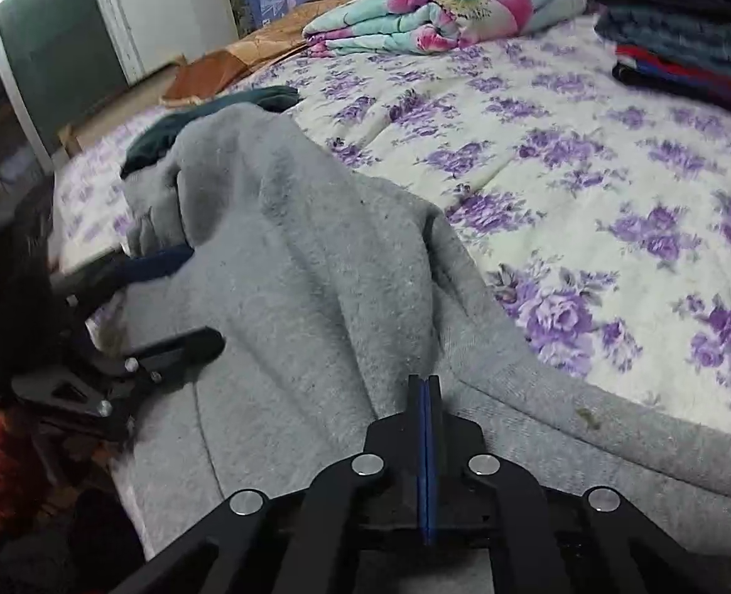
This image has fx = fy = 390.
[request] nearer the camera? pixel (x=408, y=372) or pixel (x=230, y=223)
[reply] Of pixel (x=408, y=372) and pixel (x=230, y=223), the camera is closer to pixel (x=408, y=372).
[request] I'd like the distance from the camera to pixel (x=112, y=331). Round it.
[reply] The range from the camera to pixel (x=112, y=331) is 21 cm.
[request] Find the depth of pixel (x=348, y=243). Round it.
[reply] From where the picture was taken, pixel (x=348, y=243) is about 16 cm away.
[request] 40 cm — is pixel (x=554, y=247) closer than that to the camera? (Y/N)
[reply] Y
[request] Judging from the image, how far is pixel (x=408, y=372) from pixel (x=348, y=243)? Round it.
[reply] Measured point to point, pixel (x=408, y=372) and pixel (x=348, y=243) are 6 cm apart.
